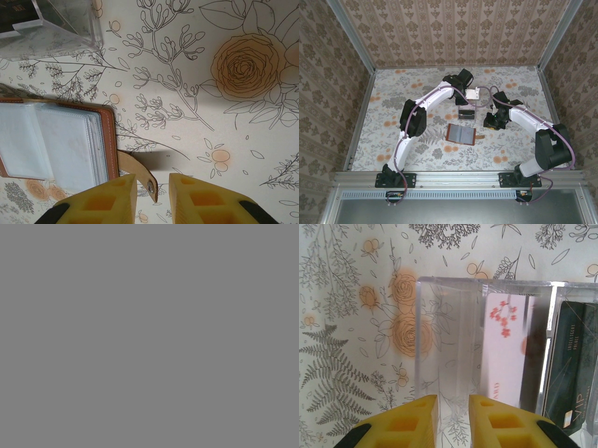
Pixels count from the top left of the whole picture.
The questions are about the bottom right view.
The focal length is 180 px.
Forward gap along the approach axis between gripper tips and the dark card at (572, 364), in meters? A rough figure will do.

About 0.02 meters.

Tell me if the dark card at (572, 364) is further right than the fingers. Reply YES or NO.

YES

